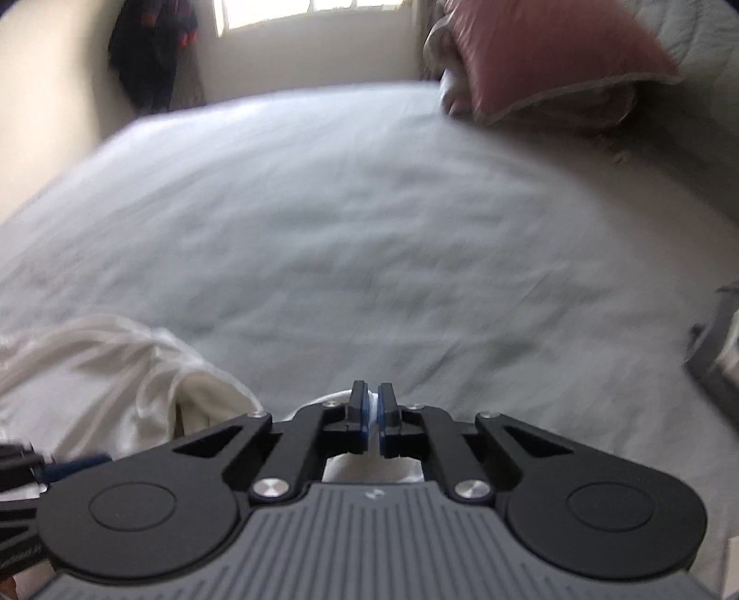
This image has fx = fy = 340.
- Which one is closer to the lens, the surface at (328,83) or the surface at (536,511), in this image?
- the surface at (536,511)
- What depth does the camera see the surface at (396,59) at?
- 175.7 centimetres
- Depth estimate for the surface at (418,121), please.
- 56.0 centimetres
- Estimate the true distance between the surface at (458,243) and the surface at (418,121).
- 39.1 centimetres
